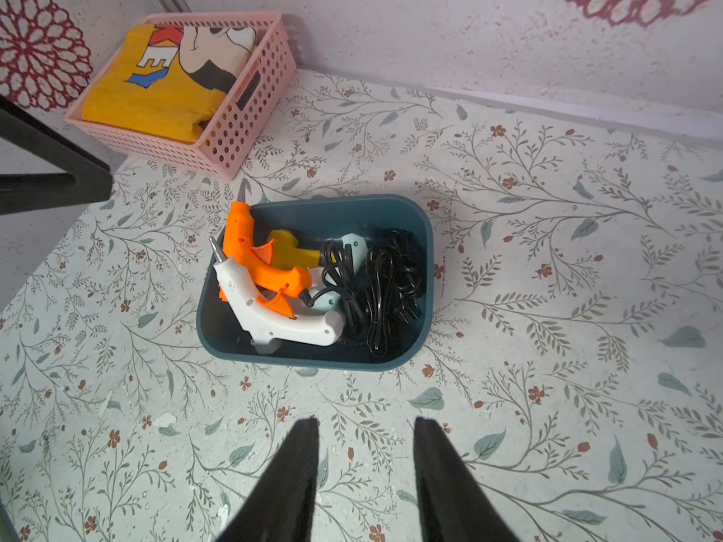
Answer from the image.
* **depth at the pink lattice basket seen at (235, 141):** 0.464 m.
* **estimated depth of pixel (297, 215):** 0.367 m.
* **camera range to pixel (86, 503):** 0.356 m.
* **pixel (108, 140) z-depth:** 0.550 m.
